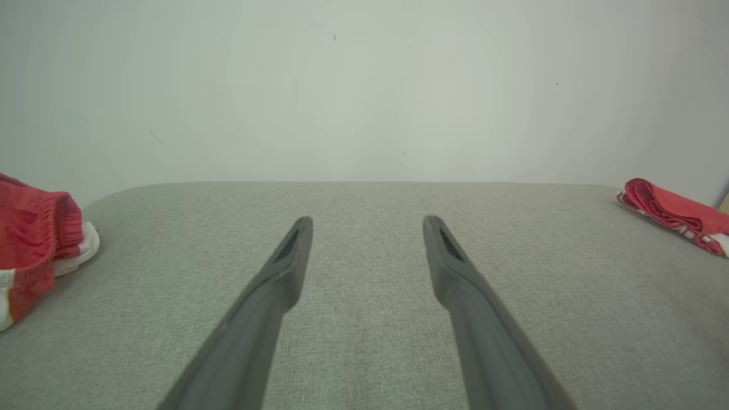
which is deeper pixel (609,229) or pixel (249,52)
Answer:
Pixel (249,52).
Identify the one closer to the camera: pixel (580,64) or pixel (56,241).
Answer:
Pixel (56,241).
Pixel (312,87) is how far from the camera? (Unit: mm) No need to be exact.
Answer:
586mm.
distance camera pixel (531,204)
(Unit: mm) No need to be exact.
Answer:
423mm.
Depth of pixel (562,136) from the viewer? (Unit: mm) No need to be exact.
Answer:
633mm.
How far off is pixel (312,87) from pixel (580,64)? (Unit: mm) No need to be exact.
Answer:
576mm.
